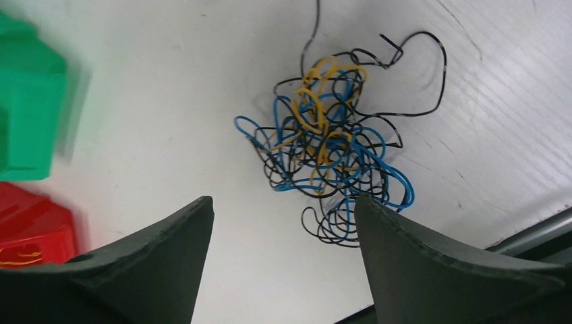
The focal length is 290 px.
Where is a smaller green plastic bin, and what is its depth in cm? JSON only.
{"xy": [32, 65], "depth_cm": 20.8}
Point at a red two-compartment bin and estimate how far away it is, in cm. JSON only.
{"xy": [36, 222], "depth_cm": 31.3}
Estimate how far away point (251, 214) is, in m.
0.262
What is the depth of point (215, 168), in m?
0.247
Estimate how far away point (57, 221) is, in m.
0.322
